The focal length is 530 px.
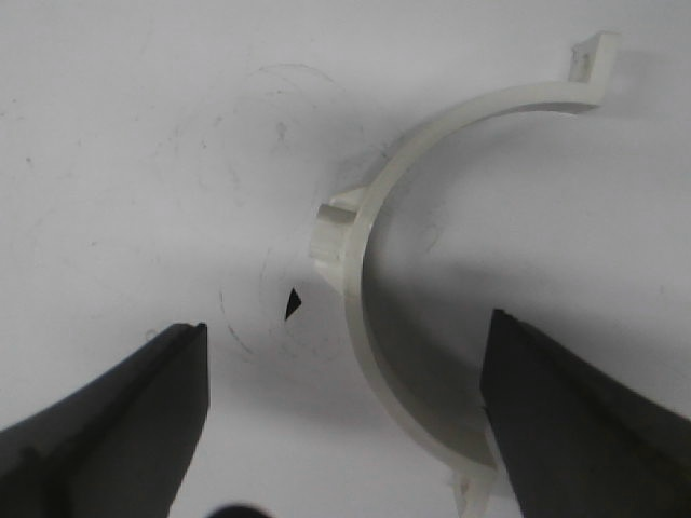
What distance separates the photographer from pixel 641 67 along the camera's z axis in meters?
0.170

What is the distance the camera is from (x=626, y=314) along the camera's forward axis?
6.97 inches

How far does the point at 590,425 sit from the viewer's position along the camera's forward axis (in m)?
0.081

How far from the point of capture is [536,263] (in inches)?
6.99

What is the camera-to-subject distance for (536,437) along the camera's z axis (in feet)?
0.327

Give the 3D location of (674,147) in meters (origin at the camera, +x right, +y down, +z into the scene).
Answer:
(0.105, -0.028, 0.171)

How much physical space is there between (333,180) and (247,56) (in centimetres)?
5.0

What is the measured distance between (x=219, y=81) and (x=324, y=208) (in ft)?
0.183

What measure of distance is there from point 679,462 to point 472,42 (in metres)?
0.141

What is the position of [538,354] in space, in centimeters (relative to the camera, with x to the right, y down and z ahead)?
(3.6, 2.3, 10.1)

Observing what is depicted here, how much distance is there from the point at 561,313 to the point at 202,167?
131mm

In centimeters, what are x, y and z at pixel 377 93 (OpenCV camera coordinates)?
(1.0, -4.7, 17.6)

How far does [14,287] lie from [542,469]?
0.182 meters

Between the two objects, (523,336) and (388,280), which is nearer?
(523,336)

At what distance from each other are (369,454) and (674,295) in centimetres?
11.6

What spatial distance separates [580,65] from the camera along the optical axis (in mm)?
169

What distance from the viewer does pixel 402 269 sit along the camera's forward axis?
0.181 meters

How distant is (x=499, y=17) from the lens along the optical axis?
0.563 feet

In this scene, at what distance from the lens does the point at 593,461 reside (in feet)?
0.261
